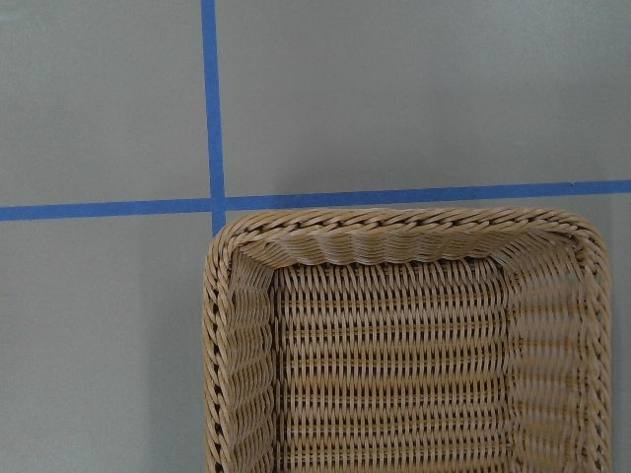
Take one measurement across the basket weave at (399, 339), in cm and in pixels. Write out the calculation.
Real span ≈ 24.7 cm
Opposite edges: (203, 340), (608, 339)
Span in pixels = √((608 - 203)² + (340 - 339)²) = 405 px
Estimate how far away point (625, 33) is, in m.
0.354
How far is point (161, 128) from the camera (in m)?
0.334
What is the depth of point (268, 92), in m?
0.339
